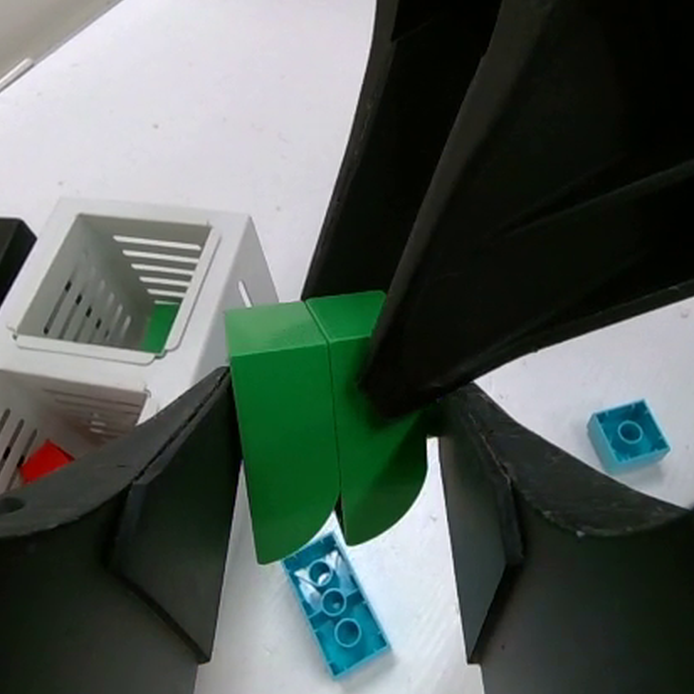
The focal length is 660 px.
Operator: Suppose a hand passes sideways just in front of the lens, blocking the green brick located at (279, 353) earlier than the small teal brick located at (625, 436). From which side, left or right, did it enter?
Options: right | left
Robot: left
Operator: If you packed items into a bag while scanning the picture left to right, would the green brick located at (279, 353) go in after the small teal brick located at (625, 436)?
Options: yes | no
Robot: no
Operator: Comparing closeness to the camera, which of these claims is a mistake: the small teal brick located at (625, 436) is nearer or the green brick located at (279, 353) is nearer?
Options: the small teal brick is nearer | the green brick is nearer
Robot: the small teal brick is nearer
